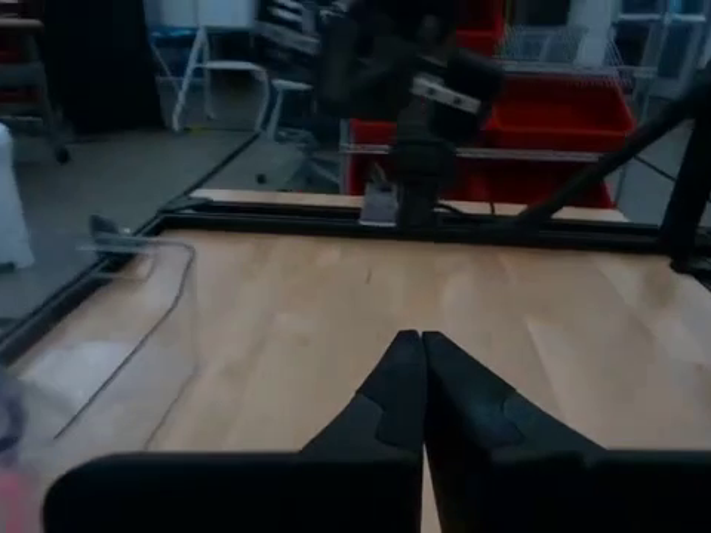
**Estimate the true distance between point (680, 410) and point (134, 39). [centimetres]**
Just about 516.1 cm.

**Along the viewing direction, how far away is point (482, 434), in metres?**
The depth is 0.061 m.

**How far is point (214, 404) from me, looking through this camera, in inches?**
Depth: 15.4 in.

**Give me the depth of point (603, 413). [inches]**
Roughly 15.0 in.

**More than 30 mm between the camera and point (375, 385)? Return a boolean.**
True

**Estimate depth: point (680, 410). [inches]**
Around 15.0 in.

